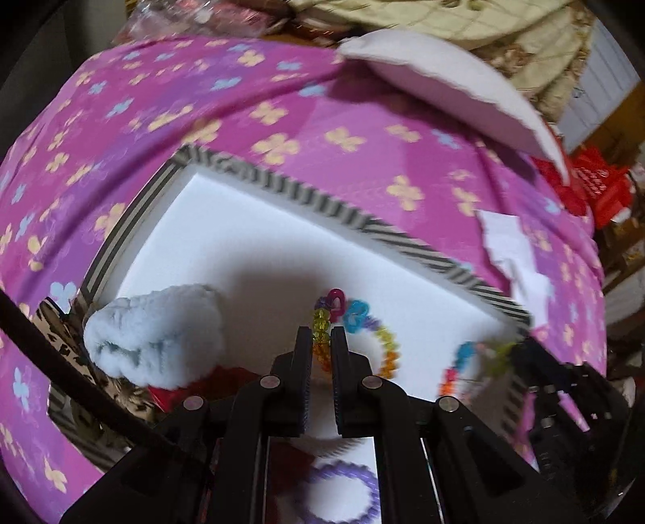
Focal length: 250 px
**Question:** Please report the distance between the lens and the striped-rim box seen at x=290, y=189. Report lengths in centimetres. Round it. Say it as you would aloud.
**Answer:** Sixteen centimetres.

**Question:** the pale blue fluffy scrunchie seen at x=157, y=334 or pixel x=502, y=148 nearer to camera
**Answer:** The pale blue fluffy scrunchie seen at x=157, y=334.

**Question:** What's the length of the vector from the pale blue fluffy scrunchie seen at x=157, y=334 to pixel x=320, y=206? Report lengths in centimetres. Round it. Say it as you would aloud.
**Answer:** Twelve centimetres.

